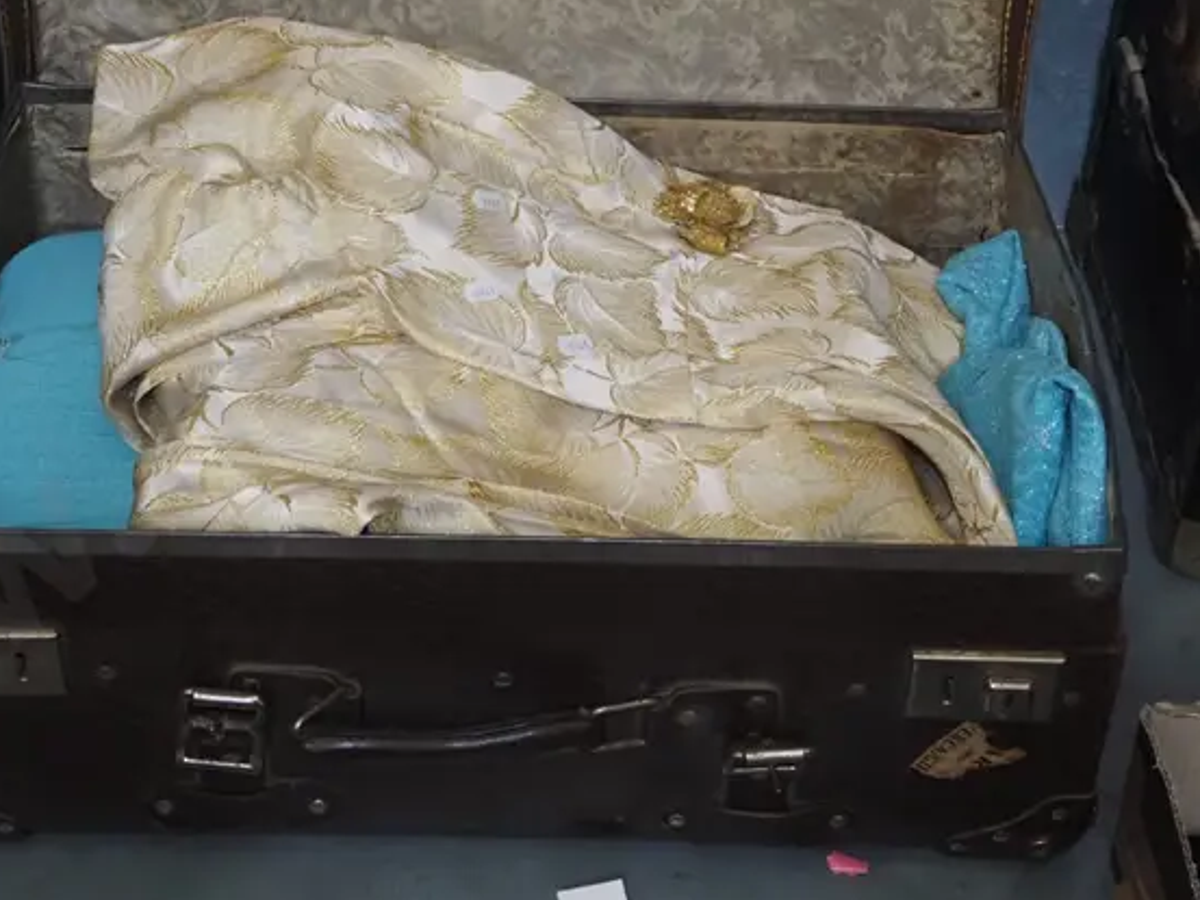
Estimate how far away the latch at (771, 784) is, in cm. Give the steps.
Edges: (722, 773), (803, 772)
Real span ≈ 3.8 cm
Span in pixels = sqrt((803 - 722)^2 + (773 - 772)^2) = 81 px
Focal length ≈ 2180 px
Depth = focal length * real span / span in pixels = 2180 * 3.8 / 81 = 102.3 cm
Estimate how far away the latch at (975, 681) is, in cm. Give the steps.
Edges: (908, 685), (1058, 688)
Real span ≈ 6.9 cm
Span in pixels = sqrt((1058 - 908)^2 + (688 - 685)^2) = 150 px
Depth = focal length * real span / span in pixels = 2180 * 6.9 / 150 = 100.3 cm
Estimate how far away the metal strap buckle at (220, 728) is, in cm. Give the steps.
Edges: (220, 688), (220, 777)
Real span ≈ 4.1 cm
Span in pixels = 777 - 688 = 89 px
Depth = focal length * real span / span in pixels = 2180 * 4.1 / 89 = 100.4 cm
